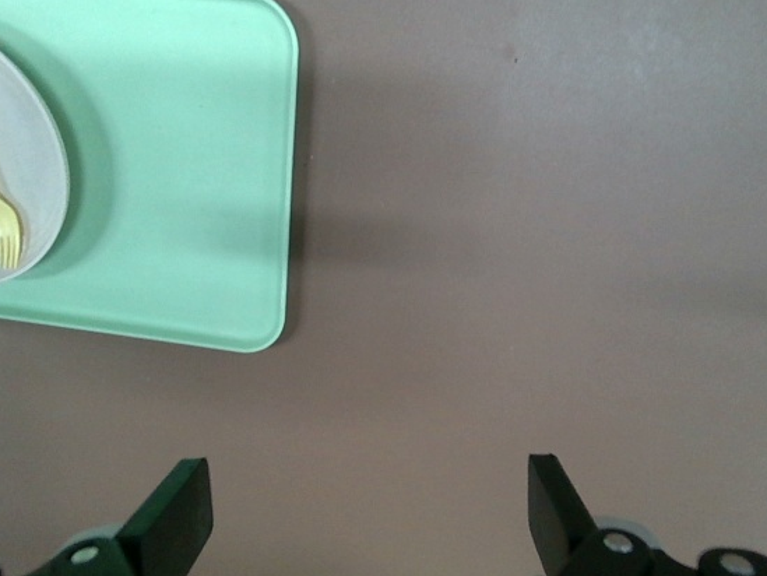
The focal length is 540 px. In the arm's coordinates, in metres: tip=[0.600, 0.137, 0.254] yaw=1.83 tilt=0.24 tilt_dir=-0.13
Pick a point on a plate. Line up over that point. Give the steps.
Plate: pixel (18, 126)
Spot straight below the gripper: (418, 235)
Error right in the image: about -0.293 m
Error up in the image: about 0.081 m
Image right, in the arm's axes = (cos(yaw), sin(yaw)) = (cos(1.83), sin(1.83)) = (-0.256, 0.967)
Image up, in the arm's axes = (-sin(yaw), cos(yaw)) = (-0.967, -0.256)
Move = error right * image right + error up * image up = -0.293 * (-0.256, 0.967) + 0.081 * (-0.967, -0.256) = (-0.003, -0.304) m
Target = tip + move = (0.600, 0.137) + (-0.003, -0.304) = (0.597, -0.167) m
Length of the move = sqrt((-0.003)^2 + (-0.304)^2) = 0.304 m
Lined up before moving (within 0.02 m)? 0.304 >= 0.02, so no
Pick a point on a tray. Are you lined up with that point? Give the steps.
Tray: pixel (193, 168)
Spot straight below the gripper: (418, 235)
Error right in the image: about -0.166 m
Error up in the image: about 0.050 m
Image right, in the arm's axes = (cos(yaw), sin(yaw)) = (cos(1.83), sin(1.83)) = (-0.256, 0.967)
Image up, in the arm's axes = (-sin(yaw), cos(yaw)) = (-0.967, -0.256)
Move = error right * image right + error up * image up = -0.166 * (-0.256, 0.967) + 0.050 * (-0.967, -0.256) = (-0.006, -0.173) m
Target = tip + move = (0.600, 0.137) + (-0.006, -0.173) = (0.594, -0.036) m
Length of the move = sqrt((-0.006)^2 + (-0.173)^2) = 0.173 m
Lined up (within 0.02 m)? 0.173 >= 0.02, so no
